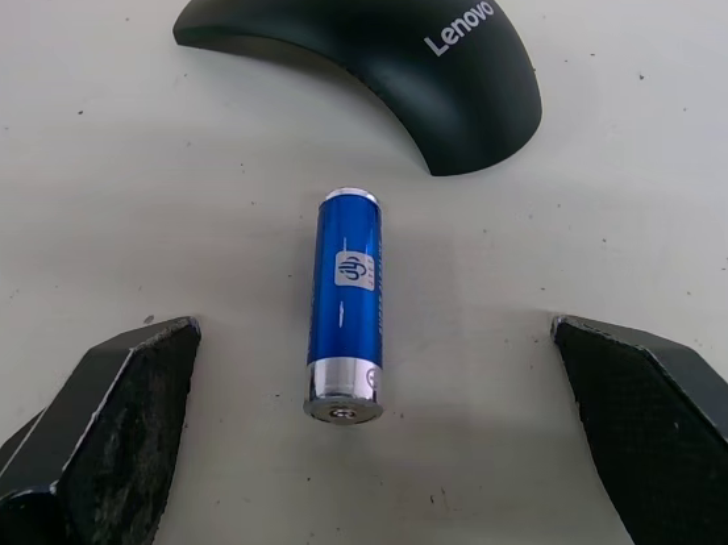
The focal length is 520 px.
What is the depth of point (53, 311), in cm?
11.0
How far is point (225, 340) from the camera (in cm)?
10.6
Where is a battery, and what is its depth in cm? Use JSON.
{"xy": [344, 345], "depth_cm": 9.1}
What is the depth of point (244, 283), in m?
0.11
